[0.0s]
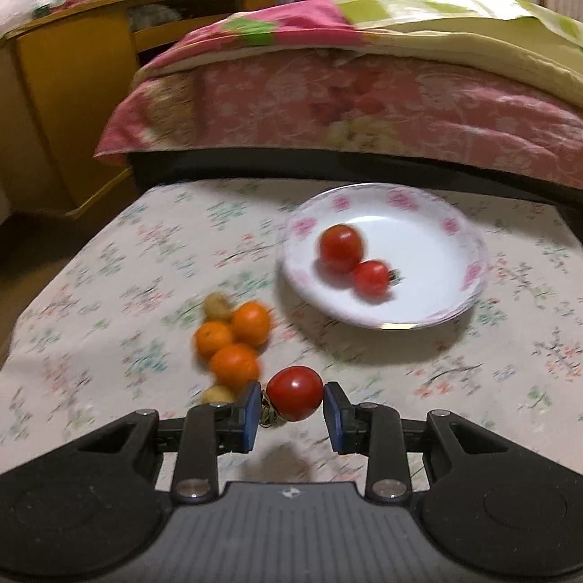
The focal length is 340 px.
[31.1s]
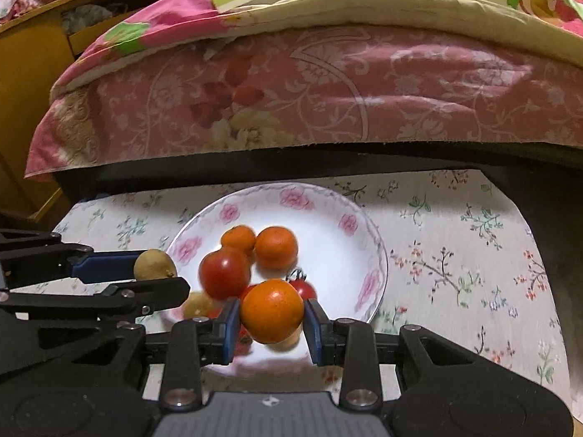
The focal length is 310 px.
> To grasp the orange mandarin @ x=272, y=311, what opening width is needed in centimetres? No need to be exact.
3
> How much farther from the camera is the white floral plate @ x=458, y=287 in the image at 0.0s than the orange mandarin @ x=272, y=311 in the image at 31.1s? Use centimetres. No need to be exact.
13
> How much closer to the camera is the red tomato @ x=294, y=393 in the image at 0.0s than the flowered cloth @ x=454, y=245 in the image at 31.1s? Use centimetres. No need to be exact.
10
